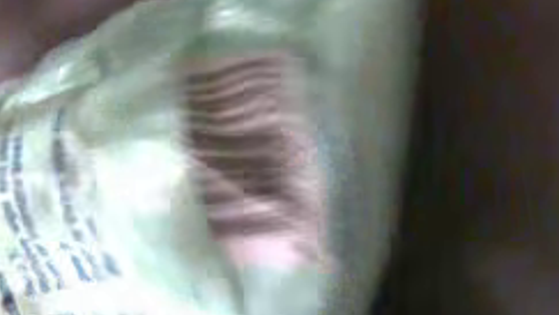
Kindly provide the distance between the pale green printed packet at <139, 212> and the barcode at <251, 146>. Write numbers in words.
two centimetres
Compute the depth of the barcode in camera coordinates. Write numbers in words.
eleven centimetres
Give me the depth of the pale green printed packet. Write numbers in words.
eleven centimetres
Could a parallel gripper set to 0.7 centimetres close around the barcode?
nope
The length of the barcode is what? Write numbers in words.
three centimetres
